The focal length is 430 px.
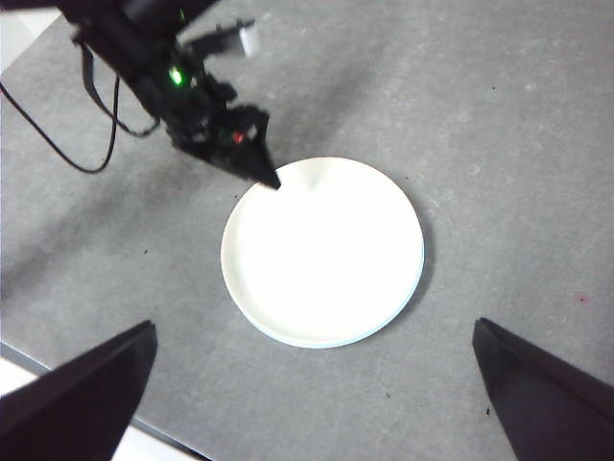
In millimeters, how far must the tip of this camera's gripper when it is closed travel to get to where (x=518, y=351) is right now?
51

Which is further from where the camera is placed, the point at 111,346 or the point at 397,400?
the point at 397,400

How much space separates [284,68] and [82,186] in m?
0.32

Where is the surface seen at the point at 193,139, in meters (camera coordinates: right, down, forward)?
(-0.110, -0.081, 0.392)

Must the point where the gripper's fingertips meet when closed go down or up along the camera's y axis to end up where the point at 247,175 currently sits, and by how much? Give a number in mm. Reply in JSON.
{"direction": "up", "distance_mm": 81}

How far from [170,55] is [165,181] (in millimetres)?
234

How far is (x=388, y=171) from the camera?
50.0 cm

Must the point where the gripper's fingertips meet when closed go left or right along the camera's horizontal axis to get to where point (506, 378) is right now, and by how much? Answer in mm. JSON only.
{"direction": "right", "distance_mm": 45}

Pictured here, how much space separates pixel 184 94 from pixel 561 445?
350 millimetres

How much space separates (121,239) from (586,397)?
0.52 m

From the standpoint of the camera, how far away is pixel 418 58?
58.3 cm

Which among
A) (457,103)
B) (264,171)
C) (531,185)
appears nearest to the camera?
(264,171)

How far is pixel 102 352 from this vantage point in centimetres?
10.0

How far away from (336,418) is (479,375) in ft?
0.42

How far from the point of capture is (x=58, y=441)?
0.272 feet

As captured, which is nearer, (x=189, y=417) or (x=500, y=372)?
(x=500, y=372)

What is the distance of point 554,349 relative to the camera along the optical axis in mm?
372

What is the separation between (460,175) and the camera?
479mm

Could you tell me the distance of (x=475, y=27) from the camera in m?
0.59

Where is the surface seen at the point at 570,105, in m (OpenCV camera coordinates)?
(0.293, -0.142, 0.497)

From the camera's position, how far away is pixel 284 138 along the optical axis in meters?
0.55

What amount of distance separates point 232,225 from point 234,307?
91 millimetres

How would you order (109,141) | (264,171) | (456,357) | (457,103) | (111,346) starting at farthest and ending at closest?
(109,141), (457,103), (264,171), (456,357), (111,346)

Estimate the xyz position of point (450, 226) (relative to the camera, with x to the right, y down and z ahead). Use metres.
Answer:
(0.141, -0.003, 0.450)

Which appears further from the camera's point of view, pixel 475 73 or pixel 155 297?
pixel 475 73

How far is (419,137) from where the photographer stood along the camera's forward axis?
516mm

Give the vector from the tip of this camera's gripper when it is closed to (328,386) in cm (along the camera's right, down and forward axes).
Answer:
(1.2, 11.3, 26.8)
